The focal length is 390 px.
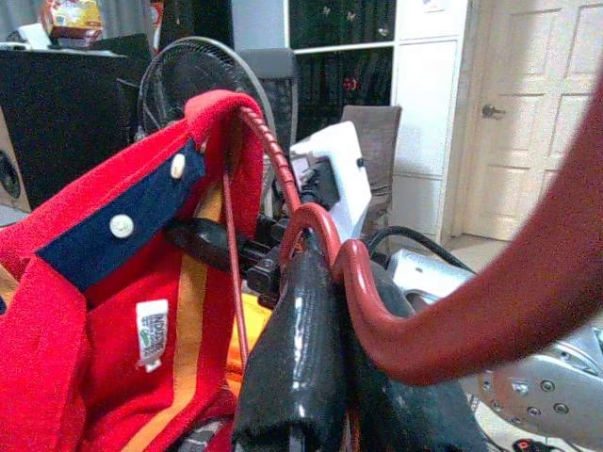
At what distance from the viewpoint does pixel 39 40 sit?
0.871 meters

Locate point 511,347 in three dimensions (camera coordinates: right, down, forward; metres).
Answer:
(0.026, 0.015, 0.047)

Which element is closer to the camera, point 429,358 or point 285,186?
point 429,358

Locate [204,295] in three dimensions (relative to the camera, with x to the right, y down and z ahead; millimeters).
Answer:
(-68, 48, 262)

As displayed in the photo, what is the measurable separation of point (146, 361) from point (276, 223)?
0.415ft

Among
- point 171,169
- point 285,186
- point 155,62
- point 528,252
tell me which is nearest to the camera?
point 528,252

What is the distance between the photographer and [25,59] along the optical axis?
2.795 feet

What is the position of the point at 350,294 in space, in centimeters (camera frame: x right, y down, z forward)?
(0.8, 1.2, 6.6)

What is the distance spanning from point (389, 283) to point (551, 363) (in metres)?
0.171

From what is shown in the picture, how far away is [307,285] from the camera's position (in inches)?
2.86

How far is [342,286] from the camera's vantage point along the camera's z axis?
7.5 cm

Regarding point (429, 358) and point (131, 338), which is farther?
point (131, 338)

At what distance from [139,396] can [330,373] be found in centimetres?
25.2

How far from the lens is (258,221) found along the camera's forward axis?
245 millimetres

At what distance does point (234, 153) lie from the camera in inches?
8.88

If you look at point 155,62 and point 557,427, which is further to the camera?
point 155,62

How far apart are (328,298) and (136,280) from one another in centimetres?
19.7

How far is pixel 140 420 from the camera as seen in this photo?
0.257 meters

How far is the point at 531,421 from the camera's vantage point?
8.09 inches

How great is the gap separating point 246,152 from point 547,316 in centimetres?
19.6

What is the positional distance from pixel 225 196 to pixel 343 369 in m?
0.182

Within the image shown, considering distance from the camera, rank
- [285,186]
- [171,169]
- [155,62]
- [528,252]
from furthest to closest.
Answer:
[155,62], [171,169], [285,186], [528,252]

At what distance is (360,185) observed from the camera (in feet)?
0.753
